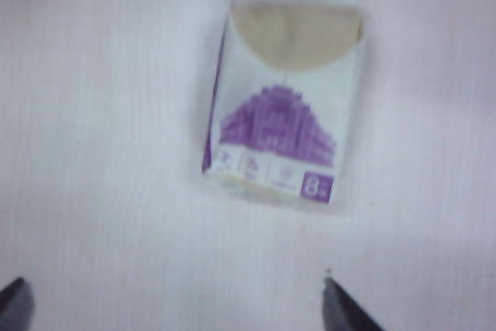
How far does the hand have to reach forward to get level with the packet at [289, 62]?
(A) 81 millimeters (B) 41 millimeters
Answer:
(A)
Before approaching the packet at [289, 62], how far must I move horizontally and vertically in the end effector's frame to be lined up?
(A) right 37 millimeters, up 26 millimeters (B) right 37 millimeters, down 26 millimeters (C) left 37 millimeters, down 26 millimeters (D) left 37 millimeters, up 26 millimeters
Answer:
(A)
